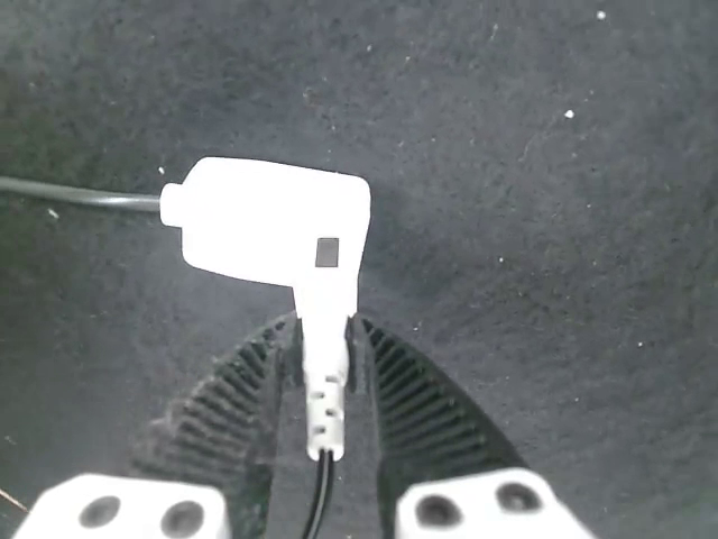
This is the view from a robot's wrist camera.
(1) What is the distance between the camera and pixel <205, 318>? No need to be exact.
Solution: 17 cm
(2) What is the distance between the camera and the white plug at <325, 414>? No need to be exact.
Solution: 13 cm
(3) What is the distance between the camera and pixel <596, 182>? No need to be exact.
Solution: 14 cm
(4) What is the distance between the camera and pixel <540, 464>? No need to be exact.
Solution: 20 cm
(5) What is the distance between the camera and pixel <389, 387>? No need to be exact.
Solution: 10 cm
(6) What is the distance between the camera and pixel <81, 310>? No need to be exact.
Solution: 17 cm
